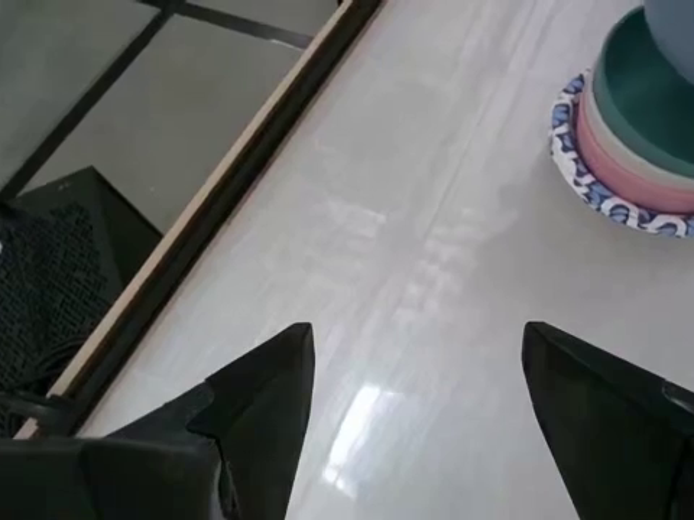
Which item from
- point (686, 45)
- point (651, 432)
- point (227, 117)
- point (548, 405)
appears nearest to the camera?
point (651, 432)

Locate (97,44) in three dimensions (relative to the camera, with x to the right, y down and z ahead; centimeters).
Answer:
(-102.7, -89.3, 198.7)

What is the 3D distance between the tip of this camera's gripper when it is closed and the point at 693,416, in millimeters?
57

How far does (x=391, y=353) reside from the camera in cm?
39.0

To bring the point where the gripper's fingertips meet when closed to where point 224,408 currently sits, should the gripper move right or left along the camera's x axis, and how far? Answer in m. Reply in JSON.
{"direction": "left", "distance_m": 0.034}

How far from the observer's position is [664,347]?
360mm

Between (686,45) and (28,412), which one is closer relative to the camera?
(686,45)

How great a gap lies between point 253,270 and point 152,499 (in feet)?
1.327

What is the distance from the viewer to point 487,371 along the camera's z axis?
1.219ft

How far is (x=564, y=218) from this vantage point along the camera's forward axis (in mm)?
423

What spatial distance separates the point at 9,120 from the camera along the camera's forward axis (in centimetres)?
183.1

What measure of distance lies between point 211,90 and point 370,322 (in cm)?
162.7

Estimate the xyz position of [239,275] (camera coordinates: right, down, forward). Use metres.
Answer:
(-0.100, 0.014, 0.443)

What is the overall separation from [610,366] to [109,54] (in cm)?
229.0

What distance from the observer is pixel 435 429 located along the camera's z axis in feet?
1.170

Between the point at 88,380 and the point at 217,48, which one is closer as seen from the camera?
the point at 88,380

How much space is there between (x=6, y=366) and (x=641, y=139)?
86.2cm

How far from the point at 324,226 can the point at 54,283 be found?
55.9cm

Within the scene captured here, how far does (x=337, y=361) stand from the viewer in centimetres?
39.4

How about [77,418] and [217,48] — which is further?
[217,48]

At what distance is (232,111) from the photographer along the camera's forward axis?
1716mm

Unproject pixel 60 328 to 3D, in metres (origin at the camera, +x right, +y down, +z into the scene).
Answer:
(-0.443, 0.107, 0.744)

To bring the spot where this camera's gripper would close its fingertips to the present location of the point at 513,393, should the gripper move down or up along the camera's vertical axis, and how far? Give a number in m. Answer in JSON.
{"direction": "down", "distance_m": 0.086}

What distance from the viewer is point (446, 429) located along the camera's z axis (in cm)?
35.6

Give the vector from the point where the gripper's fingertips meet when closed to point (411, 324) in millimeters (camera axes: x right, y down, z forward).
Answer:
(39, 35, 290)

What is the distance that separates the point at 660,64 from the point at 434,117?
0.707ft

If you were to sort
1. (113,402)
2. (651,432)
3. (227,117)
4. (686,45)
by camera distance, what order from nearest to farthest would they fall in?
(651,432) < (686,45) < (113,402) < (227,117)
